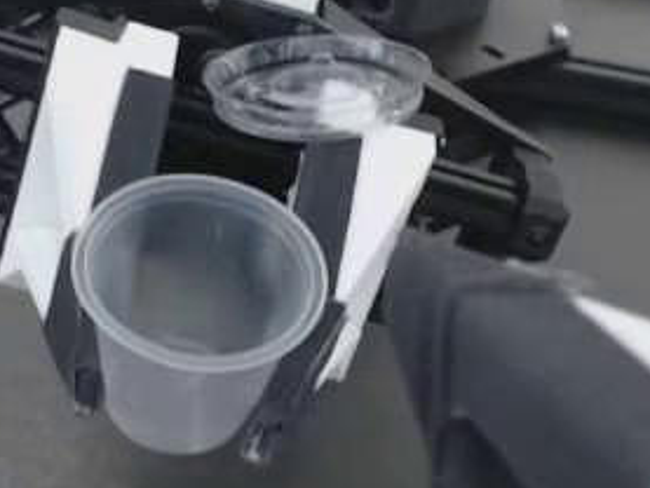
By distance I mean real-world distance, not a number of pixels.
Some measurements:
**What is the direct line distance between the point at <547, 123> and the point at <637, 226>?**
8.2 cm

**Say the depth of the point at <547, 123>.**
69.0 cm

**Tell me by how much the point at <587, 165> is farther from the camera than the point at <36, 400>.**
20.1 cm

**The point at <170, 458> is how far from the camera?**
45.3 cm

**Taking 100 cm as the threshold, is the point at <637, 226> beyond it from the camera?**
No

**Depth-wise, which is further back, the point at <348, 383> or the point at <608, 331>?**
The point at <348, 383>

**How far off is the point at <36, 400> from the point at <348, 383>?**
10.6 cm

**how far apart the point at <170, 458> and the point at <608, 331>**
36.8 cm

